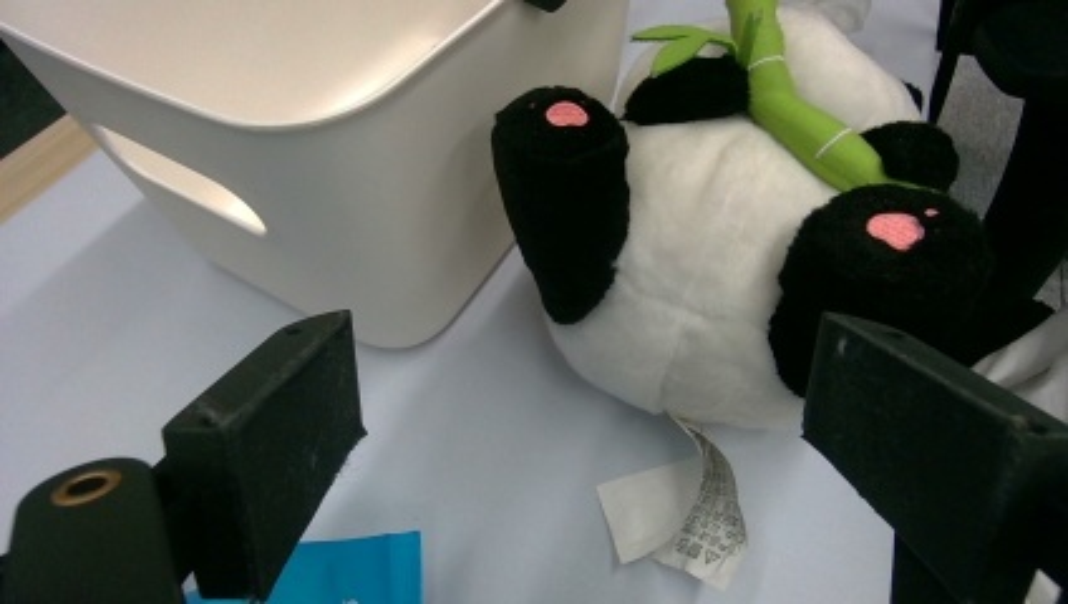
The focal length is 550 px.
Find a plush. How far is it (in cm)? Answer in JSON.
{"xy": [736, 210], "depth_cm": 17.8}
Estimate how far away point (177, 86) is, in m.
0.261
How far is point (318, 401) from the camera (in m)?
0.084
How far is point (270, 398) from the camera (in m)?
0.071
